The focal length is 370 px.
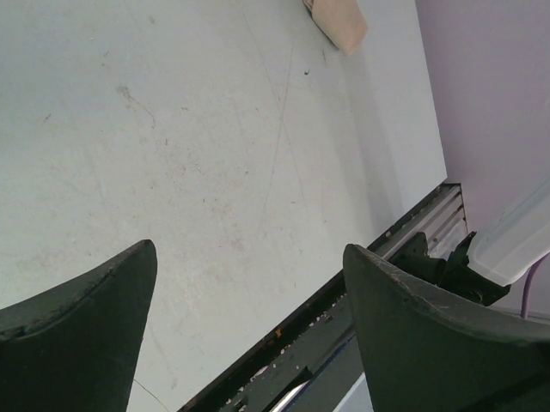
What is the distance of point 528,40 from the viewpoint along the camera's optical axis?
63.5cm

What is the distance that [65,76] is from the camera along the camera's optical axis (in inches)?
10.11

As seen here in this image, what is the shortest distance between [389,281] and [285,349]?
0.337m

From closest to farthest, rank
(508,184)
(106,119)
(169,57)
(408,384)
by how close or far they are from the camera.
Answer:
(408,384) → (106,119) → (169,57) → (508,184)

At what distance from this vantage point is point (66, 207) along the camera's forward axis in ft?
0.835

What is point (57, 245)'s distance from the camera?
0.249m

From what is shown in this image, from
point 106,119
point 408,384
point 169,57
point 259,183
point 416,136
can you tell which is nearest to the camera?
point 408,384

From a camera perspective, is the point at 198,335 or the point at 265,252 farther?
the point at 265,252

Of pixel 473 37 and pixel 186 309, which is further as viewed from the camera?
pixel 473 37

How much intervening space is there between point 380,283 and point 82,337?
79 millimetres

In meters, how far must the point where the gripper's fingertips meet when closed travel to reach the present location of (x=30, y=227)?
0.178

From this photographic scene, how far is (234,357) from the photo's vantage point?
35.9 centimetres

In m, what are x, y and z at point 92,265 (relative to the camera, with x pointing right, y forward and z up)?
(-0.136, 0.266, -0.045)

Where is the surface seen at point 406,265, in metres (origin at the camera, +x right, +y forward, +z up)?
(0.195, 0.566, -0.090)

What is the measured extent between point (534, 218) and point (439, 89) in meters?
0.437

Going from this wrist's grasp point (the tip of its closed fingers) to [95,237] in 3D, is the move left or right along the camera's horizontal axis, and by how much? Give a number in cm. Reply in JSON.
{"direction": "left", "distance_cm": 12.3}

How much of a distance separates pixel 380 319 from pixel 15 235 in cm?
23.7

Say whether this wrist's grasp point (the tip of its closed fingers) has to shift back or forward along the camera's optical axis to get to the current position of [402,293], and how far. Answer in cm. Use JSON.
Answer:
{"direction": "back", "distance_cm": 5.5}

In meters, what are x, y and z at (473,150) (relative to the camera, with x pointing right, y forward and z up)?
(0.391, 0.755, 0.110)

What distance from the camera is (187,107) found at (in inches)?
12.98

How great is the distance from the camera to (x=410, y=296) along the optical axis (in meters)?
0.092

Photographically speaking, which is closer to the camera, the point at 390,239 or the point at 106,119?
the point at 106,119

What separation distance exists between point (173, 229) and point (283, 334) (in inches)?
7.17

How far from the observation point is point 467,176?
2.563ft

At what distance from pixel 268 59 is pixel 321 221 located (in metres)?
0.201

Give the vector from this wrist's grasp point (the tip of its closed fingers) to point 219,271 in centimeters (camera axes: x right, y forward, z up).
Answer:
(-4.2, 20.1, -4.4)

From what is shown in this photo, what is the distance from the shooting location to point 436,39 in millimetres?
718
